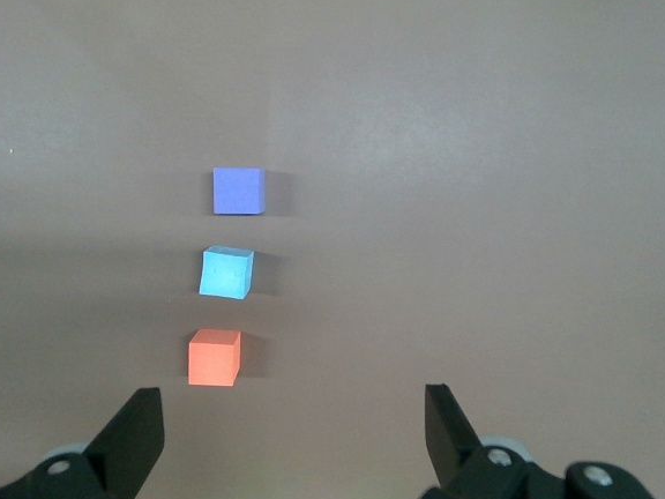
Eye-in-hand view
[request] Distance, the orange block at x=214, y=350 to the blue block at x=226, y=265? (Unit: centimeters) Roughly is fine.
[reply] 12
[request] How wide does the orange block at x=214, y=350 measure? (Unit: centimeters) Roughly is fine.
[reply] 7
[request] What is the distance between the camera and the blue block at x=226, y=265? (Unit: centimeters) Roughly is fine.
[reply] 60
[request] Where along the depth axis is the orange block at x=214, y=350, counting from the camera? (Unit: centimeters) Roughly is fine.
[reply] 61
